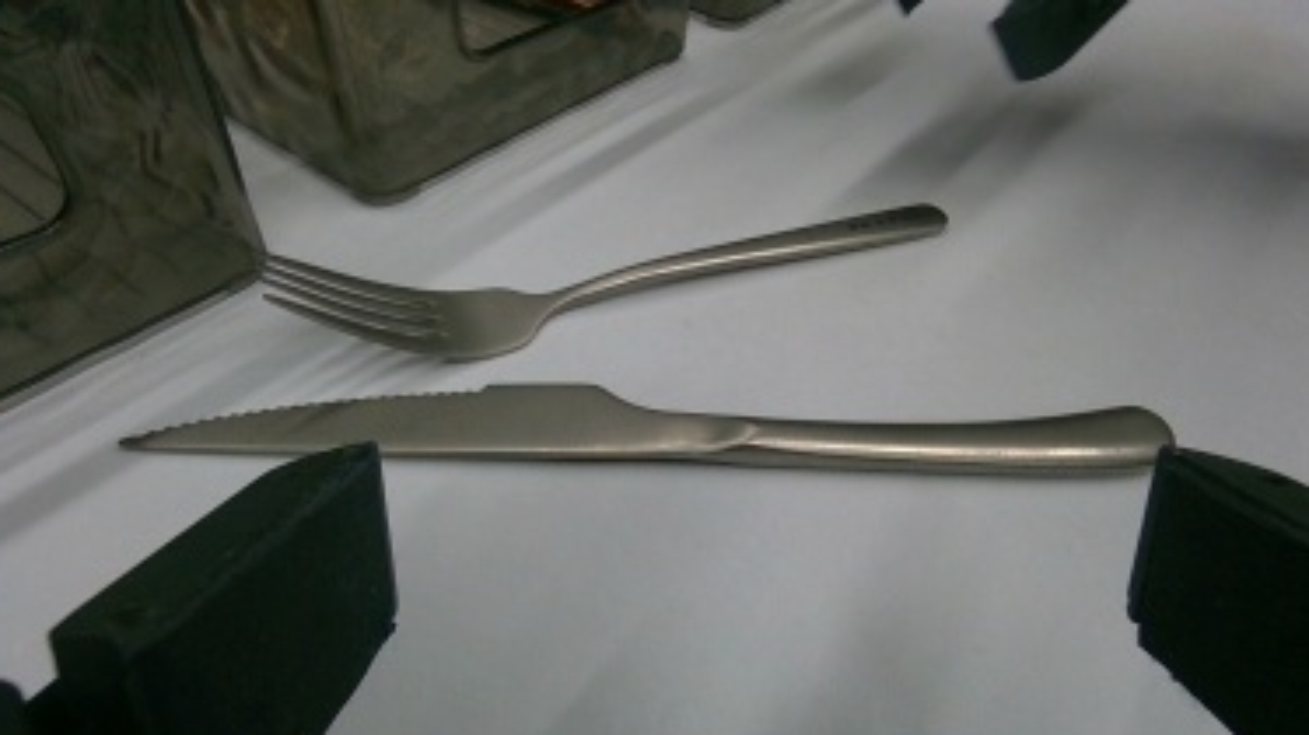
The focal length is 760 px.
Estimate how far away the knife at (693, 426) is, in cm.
17.5
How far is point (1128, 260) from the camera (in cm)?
24.1
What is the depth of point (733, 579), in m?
0.151
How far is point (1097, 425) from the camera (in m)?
0.186
